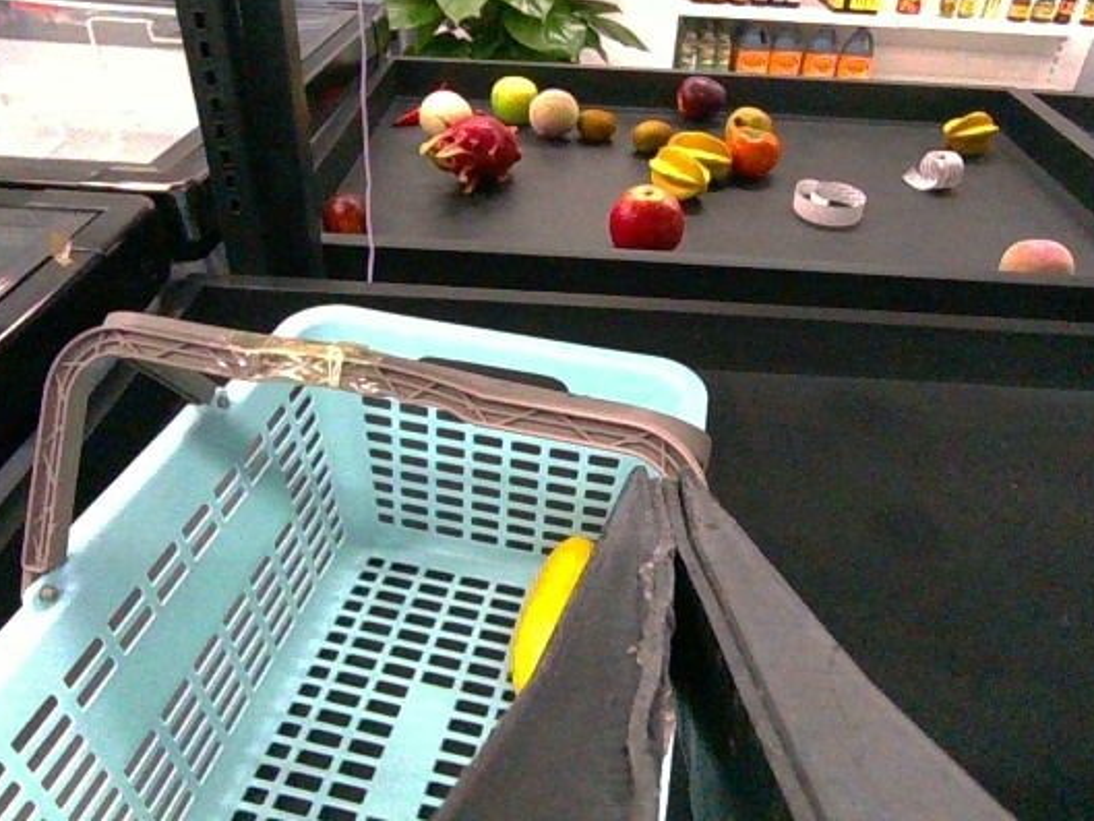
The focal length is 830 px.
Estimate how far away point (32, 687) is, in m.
0.358
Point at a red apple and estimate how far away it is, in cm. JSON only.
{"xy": [646, 220], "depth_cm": 105.0}
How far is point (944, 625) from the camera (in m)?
0.625
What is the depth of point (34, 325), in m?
0.648
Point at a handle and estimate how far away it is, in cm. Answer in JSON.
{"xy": [183, 354], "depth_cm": 34.7}
